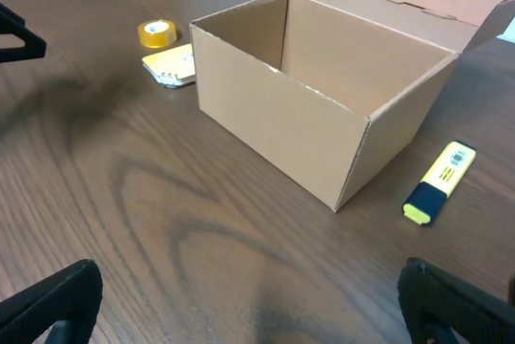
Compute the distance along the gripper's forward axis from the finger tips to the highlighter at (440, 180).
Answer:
6.8 in.
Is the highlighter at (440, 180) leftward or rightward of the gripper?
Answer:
Right.
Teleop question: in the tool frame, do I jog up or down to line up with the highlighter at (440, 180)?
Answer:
Down.
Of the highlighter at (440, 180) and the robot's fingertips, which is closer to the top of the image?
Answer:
The highlighter at (440, 180).
